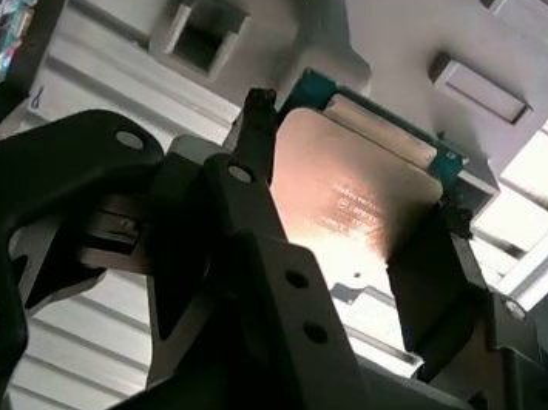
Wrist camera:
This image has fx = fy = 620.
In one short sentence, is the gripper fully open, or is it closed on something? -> The gripper is closed on an object.
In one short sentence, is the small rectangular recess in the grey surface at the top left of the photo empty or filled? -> The recess appears to be empty.
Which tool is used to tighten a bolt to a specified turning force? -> A torque wrench
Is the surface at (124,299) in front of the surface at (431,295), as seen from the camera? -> no
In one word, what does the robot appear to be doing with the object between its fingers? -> Gripping
